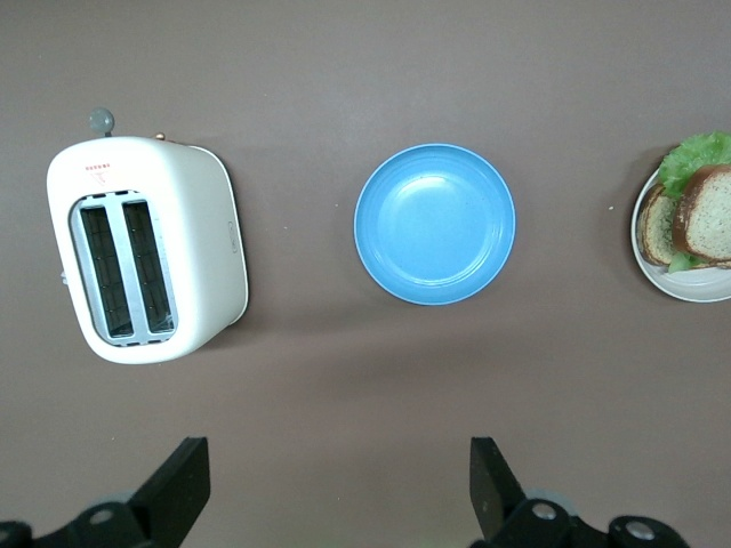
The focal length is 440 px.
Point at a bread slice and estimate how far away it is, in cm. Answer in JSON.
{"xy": [701, 222], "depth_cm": 49.3}
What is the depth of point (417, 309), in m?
0.589
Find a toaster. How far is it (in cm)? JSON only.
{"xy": [145, 219], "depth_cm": 43.6}
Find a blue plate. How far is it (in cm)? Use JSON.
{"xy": [435, 211], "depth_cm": 55.9}
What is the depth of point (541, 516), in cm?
10.1
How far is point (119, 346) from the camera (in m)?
0.441
